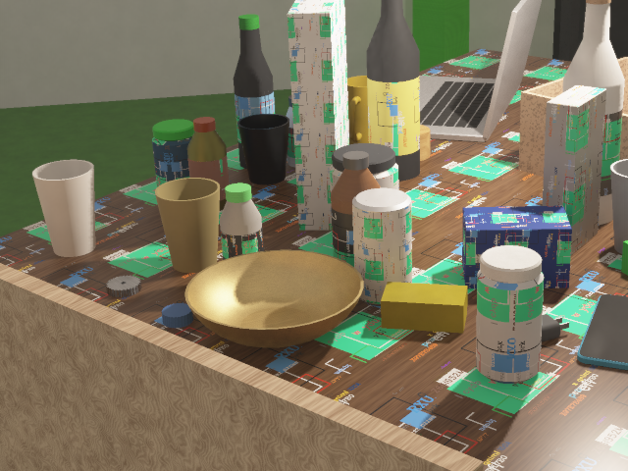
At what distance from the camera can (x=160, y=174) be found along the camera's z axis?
1567mm

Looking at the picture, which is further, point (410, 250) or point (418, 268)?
point (418, 268)

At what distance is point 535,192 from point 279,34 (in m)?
3.28

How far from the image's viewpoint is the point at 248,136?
157.7 cm

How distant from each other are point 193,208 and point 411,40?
44.4cm

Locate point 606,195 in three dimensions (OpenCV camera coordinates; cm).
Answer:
(38.0, -5.1, 140.4)

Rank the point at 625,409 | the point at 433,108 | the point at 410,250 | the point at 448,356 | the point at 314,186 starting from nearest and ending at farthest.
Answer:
the point at 625,409, the point at 448,356, the point at 410,250, the point at 314,186, the point at 433,108

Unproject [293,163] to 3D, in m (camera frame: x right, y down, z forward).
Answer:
(-0.031, -0.111, 1.673)

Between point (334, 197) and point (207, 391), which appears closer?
point (207, 391)

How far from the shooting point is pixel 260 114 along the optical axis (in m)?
1.63

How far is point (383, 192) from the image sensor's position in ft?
4.02

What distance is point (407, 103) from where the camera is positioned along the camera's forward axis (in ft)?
5.10

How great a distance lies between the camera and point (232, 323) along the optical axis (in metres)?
1.20

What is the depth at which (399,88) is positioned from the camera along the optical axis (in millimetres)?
1543

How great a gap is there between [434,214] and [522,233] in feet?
0.84

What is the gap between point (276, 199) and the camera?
1553 mm

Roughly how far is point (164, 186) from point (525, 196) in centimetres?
51.3
